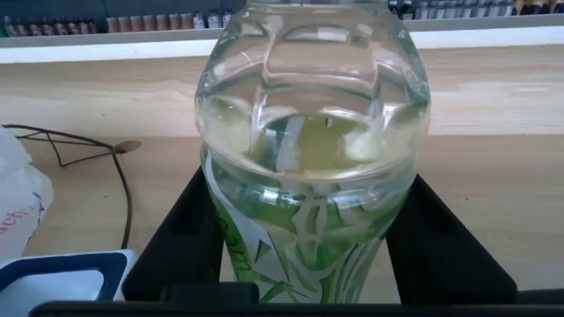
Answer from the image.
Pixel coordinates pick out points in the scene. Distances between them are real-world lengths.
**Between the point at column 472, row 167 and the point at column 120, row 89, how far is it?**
approximately 55.5 cm

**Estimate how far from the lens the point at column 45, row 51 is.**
approximately 36.4 cm

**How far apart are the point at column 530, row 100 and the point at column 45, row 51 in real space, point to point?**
approximately 67.2 cm

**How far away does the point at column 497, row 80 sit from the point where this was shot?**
approximately 40.7 cm

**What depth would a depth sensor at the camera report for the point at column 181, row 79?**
approximately 46.1 cm

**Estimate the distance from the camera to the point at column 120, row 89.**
approximately 48.3 cm

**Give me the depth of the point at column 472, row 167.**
approximately 38.5 cm

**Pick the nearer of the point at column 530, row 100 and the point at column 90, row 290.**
the point at column 90, row 290

